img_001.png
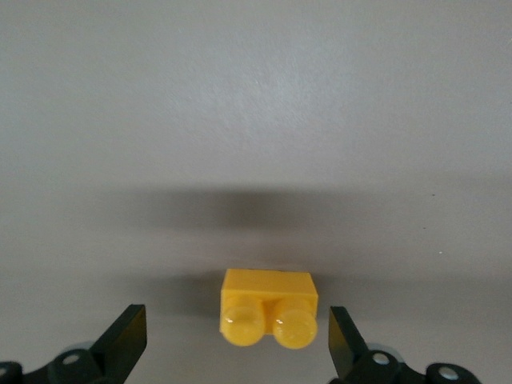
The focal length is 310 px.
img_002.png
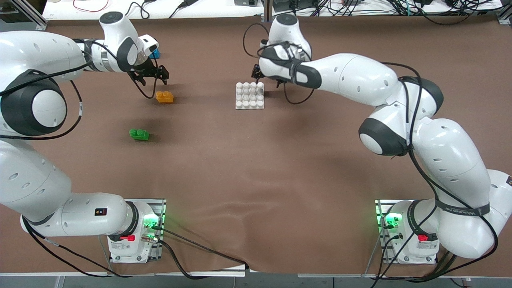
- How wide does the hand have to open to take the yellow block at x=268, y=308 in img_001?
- 6.4 cm
